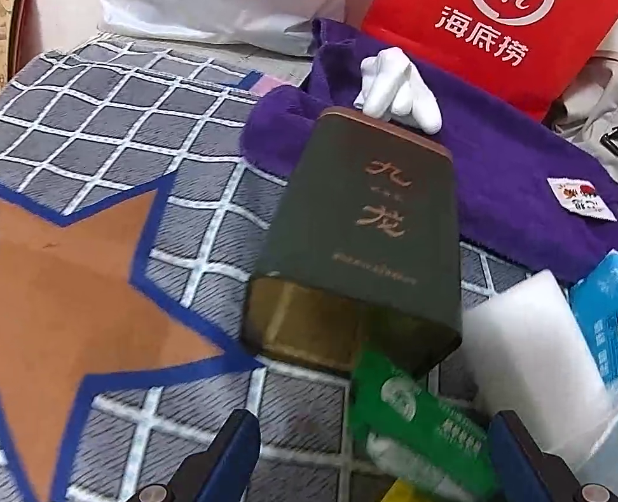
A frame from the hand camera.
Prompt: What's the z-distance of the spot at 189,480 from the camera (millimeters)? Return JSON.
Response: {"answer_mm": 74}

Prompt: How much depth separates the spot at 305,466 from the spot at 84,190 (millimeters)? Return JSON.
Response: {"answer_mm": 59}

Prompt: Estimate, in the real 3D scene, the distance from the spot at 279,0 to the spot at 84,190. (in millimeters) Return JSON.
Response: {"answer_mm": 228}

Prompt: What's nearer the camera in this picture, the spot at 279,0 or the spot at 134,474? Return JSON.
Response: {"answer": "spot at 134,474"}

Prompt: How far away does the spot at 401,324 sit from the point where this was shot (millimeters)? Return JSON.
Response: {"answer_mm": 131}

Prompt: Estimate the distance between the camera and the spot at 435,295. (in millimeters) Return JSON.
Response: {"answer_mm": 134}

